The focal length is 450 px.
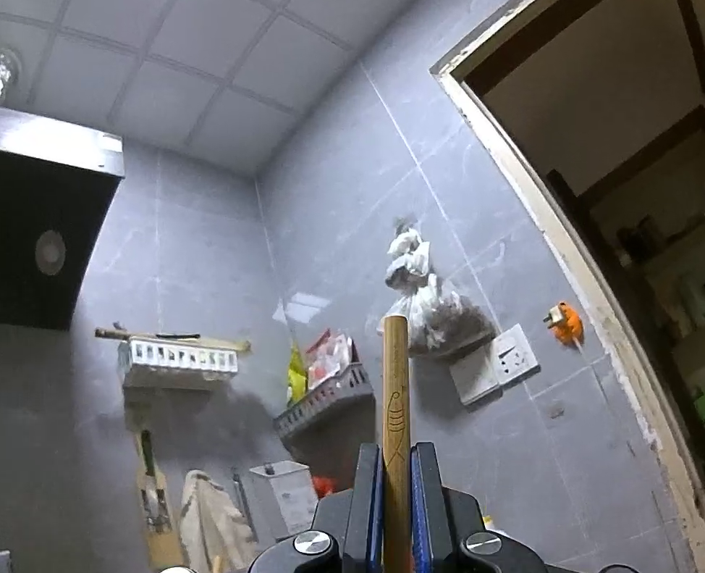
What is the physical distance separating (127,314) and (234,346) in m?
0.284

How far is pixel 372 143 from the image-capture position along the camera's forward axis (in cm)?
117.8

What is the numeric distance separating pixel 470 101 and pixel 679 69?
1.328 meters

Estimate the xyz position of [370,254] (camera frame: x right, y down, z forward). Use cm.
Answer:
(4.3, -7.9, 109.8)

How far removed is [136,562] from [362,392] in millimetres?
614

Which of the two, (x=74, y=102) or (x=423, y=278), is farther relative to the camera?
(x=74, y=102)

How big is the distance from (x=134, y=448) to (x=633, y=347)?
0.963 metres

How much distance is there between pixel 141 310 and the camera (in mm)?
1006

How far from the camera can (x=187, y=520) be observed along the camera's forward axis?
744 mm

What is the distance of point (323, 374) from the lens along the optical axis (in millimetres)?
1007

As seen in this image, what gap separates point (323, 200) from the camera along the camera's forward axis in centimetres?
128.5

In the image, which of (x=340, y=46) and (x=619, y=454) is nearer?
(x=619, y=454)

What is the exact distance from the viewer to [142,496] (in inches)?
28.91

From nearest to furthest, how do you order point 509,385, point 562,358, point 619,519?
point 619,519 → point 562,358 → point 509,385

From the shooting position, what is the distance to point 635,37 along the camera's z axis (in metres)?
1.273

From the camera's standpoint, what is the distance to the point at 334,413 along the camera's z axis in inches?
39.44

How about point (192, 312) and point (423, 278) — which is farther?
point (192, 312)

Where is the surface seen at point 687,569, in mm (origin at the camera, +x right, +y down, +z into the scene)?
(523, 429, 439)

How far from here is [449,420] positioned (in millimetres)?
840

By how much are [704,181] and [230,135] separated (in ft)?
6.601

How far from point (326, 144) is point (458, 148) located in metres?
0.520

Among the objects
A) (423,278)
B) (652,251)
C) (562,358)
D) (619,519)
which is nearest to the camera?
(619,519)

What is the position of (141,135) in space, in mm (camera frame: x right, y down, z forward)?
(-724, -530, 1348)
